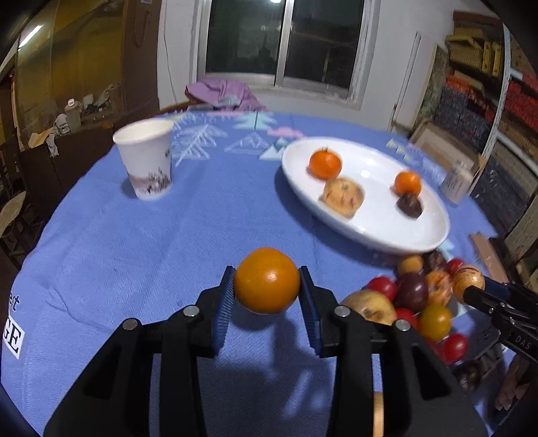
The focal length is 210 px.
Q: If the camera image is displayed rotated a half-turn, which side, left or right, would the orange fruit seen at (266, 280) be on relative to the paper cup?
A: left
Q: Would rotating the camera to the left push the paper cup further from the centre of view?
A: no
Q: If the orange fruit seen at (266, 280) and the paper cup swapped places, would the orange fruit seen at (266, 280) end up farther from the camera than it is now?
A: yes
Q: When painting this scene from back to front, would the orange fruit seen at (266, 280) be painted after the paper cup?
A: yes
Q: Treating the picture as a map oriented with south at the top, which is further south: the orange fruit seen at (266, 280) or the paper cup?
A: the paper cup
